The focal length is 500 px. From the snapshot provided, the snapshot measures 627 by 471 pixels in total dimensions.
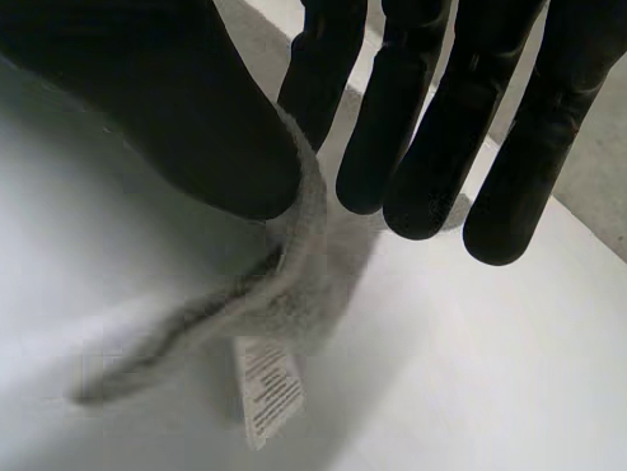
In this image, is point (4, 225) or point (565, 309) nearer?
point (4, 225)

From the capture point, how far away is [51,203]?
0.730 feet

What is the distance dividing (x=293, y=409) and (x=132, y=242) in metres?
0.103

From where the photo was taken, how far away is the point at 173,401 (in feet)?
0.613

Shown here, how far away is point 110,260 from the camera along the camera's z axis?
0.713ft

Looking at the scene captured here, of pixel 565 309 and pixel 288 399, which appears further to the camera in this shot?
pixel 565 309

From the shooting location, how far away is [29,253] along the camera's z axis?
0.201 meters

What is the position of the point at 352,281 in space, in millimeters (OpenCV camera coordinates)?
(23, 27, 289)

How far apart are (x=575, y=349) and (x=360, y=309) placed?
0.671 ft

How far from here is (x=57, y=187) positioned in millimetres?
229

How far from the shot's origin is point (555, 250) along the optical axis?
0.498m

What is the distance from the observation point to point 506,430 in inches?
10.53

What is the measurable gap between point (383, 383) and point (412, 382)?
0.066ft

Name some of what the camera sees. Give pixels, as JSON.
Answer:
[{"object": "white label", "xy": [268, 388]}]

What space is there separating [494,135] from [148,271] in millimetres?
562

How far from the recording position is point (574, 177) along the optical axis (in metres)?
0.623

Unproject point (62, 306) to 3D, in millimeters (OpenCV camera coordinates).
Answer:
(-94, 27, 193)
